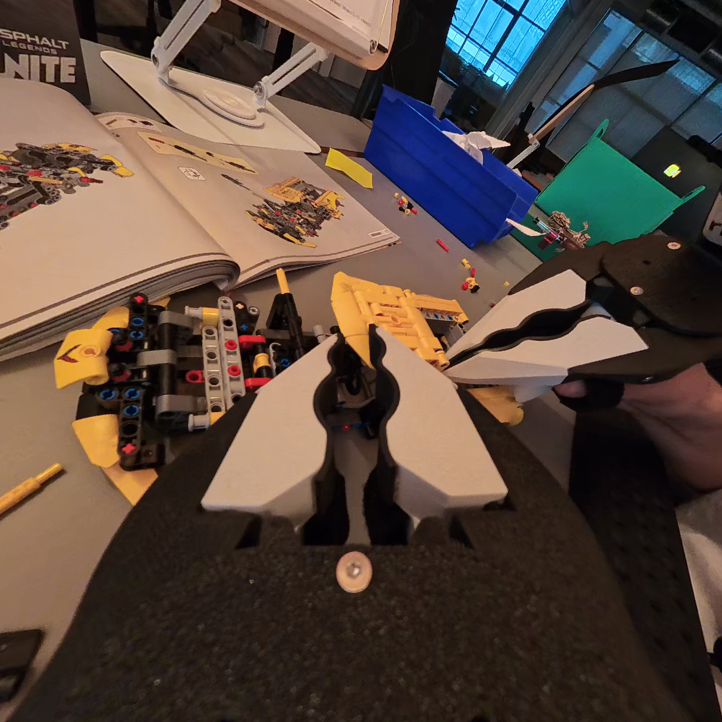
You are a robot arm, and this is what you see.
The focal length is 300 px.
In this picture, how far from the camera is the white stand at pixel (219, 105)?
Approximately 37.2 centimetres.
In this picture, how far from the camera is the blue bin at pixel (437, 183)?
Approximately 49.7 centimetres.
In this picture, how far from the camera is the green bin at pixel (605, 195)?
Approximately 110.7 centimetres.
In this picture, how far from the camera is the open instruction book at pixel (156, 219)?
Approximately 18.8 centimetres.
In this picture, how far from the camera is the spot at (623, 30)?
Approximately 491.9 centimetres.
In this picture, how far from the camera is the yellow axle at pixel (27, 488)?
Approximately 11.0 centimetres.
